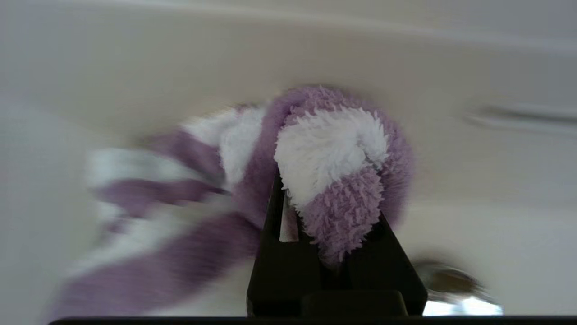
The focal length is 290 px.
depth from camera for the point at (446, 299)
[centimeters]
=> 19.4 centimeters
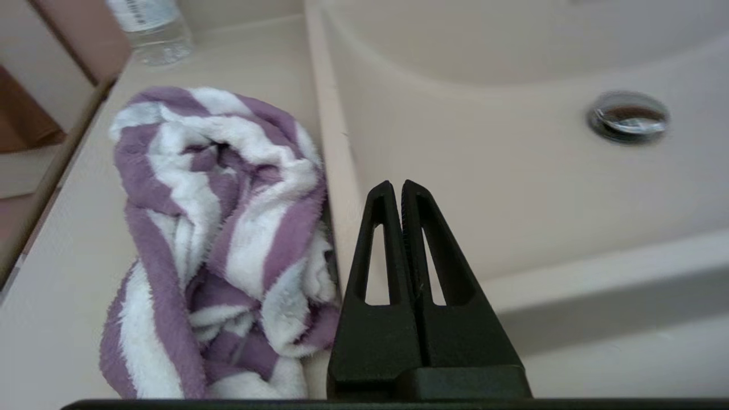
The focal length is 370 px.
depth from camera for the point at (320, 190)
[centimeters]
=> 21.5 centimeters
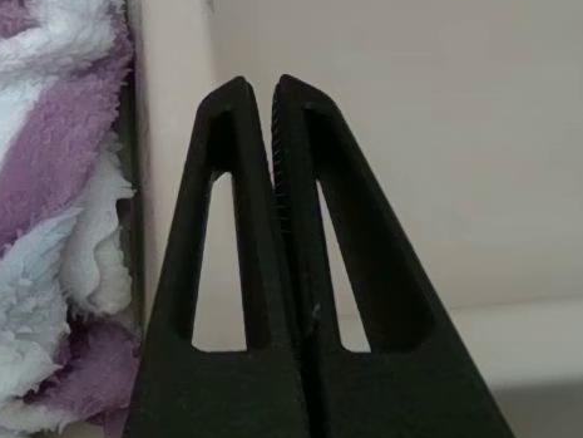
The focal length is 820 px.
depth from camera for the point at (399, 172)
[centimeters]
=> 29.8 centimeters
